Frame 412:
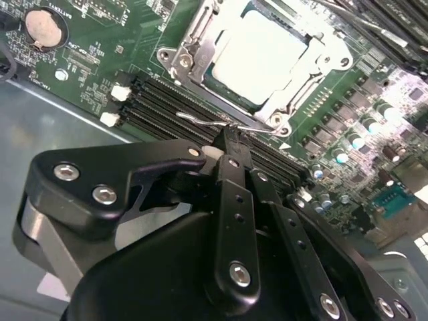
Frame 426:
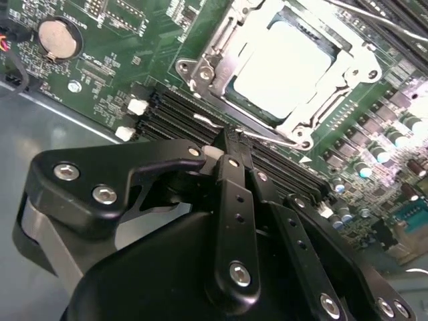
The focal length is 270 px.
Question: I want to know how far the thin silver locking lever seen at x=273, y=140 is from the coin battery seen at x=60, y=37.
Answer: 5.5 in.

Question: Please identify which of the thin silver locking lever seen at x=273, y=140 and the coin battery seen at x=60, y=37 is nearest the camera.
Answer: The coin battery.

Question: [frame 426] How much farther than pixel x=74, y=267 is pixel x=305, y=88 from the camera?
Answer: 3.6 in.

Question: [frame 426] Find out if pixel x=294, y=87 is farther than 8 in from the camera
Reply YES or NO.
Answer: NO.

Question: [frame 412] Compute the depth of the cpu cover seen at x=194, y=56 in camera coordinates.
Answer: 6.1 in.

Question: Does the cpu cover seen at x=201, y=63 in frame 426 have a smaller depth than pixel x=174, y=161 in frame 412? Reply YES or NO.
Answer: NO.

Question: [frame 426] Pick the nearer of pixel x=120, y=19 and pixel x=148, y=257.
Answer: Pixel x=148, y=257.

